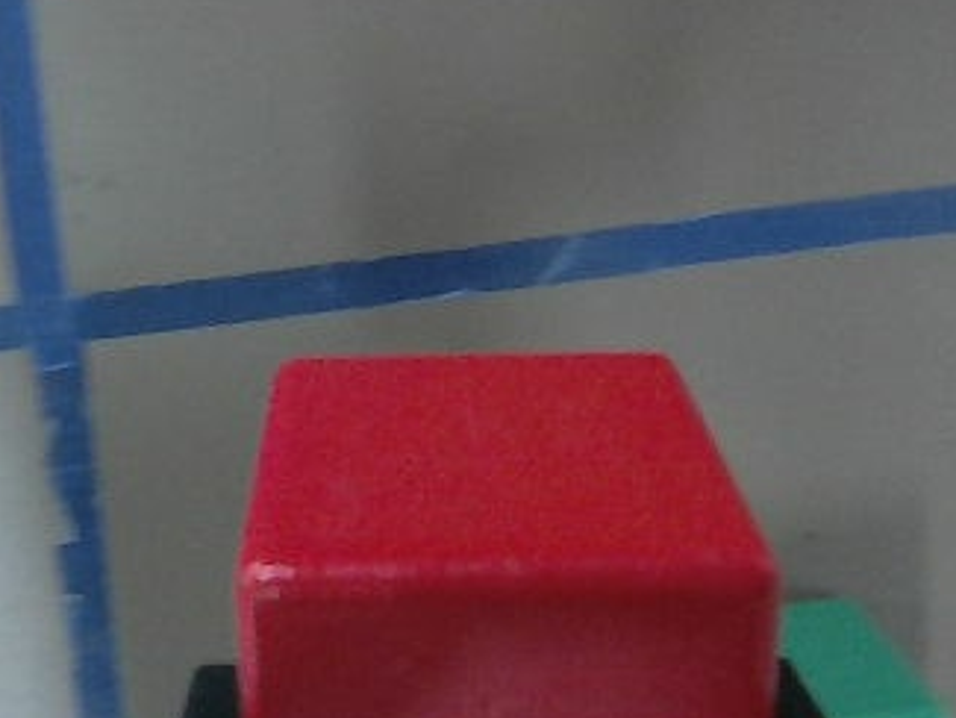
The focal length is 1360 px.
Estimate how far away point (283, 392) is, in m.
0.153
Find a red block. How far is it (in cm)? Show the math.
Pixel: (507, 587)
Edges: (242, 651), (772, 651)
Apparent size = 772 - 242 = 530 px
Physical size: about 4.7 cm
Depth = focal length * physical size / apparent size = 1360 * 4.7 / 530 = 12.1 cm
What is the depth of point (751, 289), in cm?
28.1
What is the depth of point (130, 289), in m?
0.272
